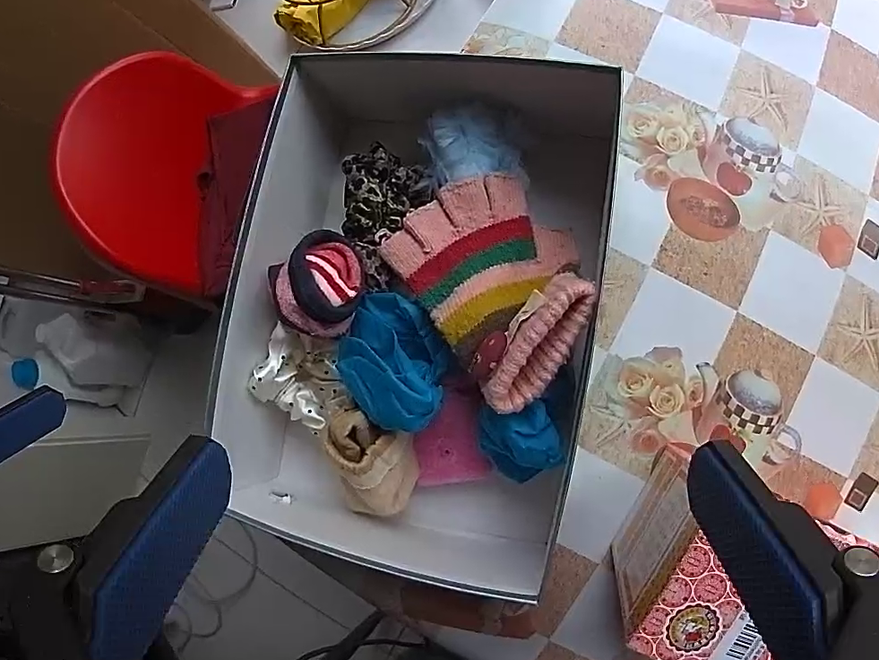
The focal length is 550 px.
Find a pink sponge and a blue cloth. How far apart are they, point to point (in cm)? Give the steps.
Pink sponge: at (447, 447), depth ~ 33.5 cm
Blue cloth: at (392, 359), depth ~ 30.9 cm
Gap across the image ~ 6.7 cm
Depth gap = 33.5 - 30.9 = 2.6 cm
Distance = sqrt(gap across the image**2 + depth gap**2) = sqrt(6.7**2 + 2.6**2) = 7.2 cm
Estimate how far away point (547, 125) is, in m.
0.362
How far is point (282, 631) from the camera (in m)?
0.911
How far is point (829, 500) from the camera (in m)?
0.291
